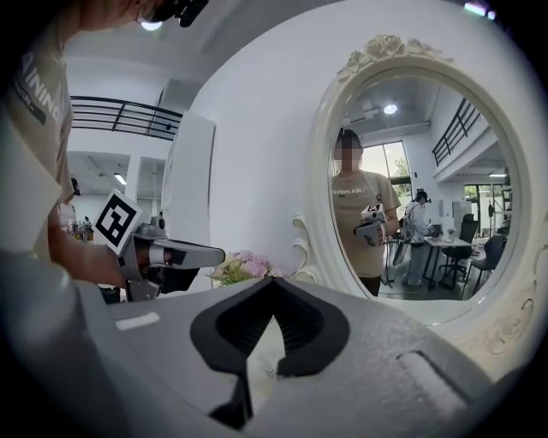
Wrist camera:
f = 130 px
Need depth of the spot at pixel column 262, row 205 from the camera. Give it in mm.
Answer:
About 439 mm from the camera.
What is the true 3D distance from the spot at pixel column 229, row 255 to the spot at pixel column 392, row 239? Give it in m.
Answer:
Best guess: 0.389 m.
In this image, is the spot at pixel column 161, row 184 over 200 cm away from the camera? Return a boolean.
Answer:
true
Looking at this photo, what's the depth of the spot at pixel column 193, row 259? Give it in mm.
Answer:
Depth: 151 mm.
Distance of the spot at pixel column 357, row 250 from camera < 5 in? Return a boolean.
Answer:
false
